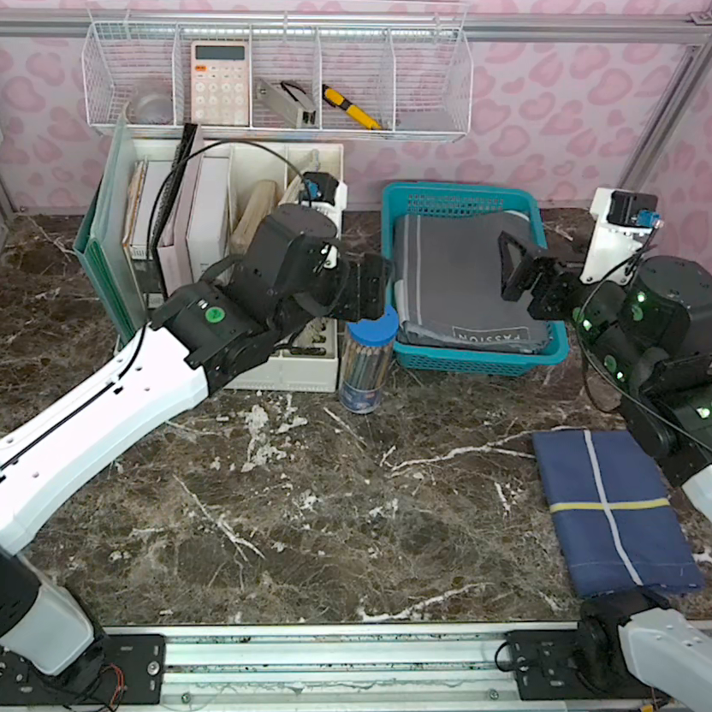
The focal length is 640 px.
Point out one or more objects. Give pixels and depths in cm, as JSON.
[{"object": "yellow utility knife", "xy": [353, 109], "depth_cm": 99.8}, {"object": "grey stapler", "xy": [285, 97], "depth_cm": 101.1}, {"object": "pink calculator", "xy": [219, 68], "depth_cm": 96.4}, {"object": "clear dome in shelf", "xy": [156, 109], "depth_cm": 99.9}]
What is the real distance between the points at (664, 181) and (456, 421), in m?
0.61
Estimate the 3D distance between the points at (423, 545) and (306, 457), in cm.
19.2
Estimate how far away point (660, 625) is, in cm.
62.4
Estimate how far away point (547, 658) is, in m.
0.75
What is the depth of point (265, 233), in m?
0.53
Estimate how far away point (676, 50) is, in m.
1.02
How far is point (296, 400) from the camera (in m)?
0.98
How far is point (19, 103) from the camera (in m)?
1.10
